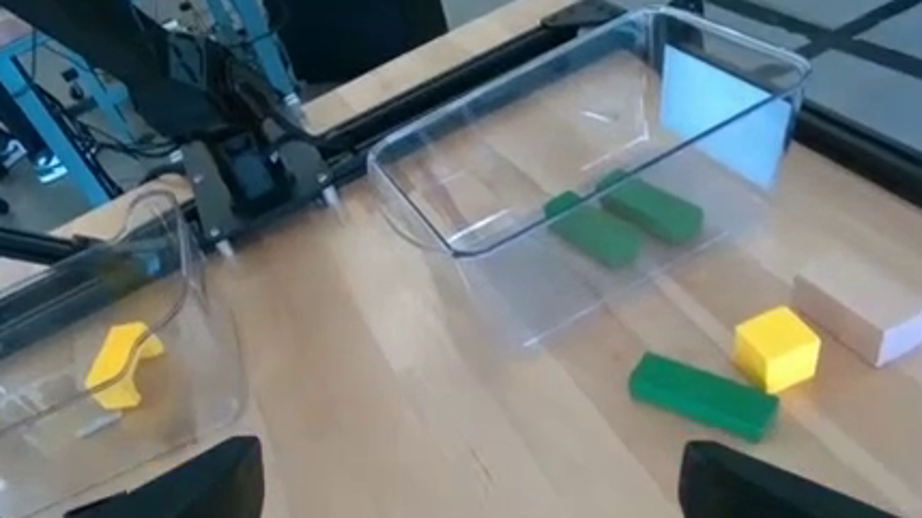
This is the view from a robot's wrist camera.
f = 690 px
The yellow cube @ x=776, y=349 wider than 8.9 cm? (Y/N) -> N
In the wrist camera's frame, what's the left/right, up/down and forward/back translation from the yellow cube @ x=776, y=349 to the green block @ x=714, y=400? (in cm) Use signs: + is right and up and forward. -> -3.0, -2.7, 0.6
